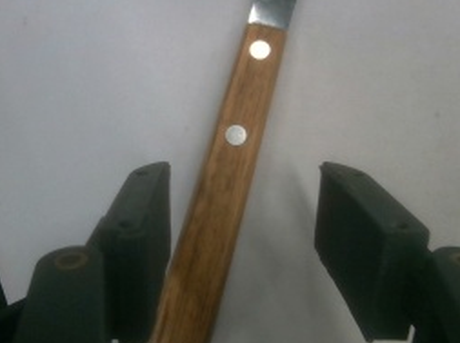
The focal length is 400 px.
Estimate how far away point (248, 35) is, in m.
0.121
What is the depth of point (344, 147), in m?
0.122
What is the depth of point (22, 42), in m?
0.133
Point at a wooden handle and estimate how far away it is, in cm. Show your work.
Position in the image: (224, 193)
Endpoints: (197, 185), (244, 198)
Size in pixels = sqrt((244 - 197)^2 + (198 - 185)^2) = 49 px
Physical size: about 1.4 cm
Distance from the camera = focal length * physical size / size in pixels = 400 * 1.4 / 49 = 11.4 cm
